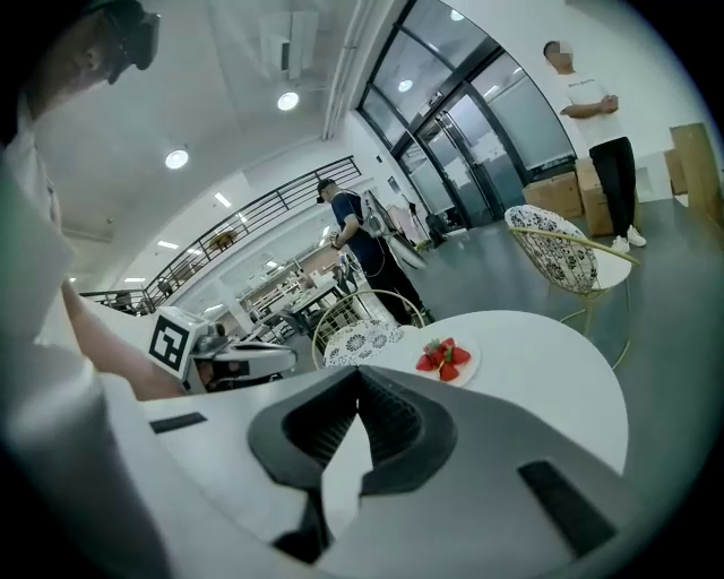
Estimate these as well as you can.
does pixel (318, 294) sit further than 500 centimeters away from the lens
Nope.

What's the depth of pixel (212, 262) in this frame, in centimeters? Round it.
364 centimeters.

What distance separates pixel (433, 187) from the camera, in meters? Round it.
3.62 meters.

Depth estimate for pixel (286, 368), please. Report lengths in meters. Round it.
0.20 meters.

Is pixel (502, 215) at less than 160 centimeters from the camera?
Nope.

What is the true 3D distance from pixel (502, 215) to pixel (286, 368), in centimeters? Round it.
403 centimeters.

